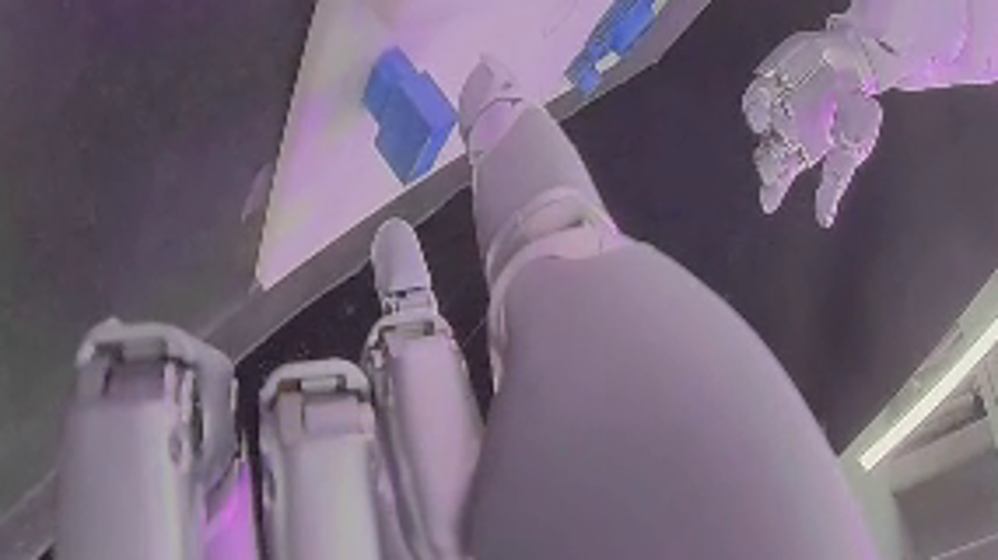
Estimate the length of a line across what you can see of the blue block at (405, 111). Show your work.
True size ≈ 1.8 cm
Opposite edges: (381, 128), (439, 89)
Size in pixels = √((439 - 381)² + (128 - 89)²) = 70 px
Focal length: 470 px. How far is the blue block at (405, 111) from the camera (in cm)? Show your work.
Distance from the camera = focal length · true size / size in pixels = 470 · 1.8 / 70 = 12.1 cm
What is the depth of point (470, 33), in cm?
15.1
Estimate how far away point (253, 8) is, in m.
0.07
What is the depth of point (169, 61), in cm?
6.6
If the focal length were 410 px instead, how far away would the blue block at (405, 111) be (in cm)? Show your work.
Distance from the camera = focal length · true size / size in pixels = 410 · 1.8 / 70 = 10.5 cm
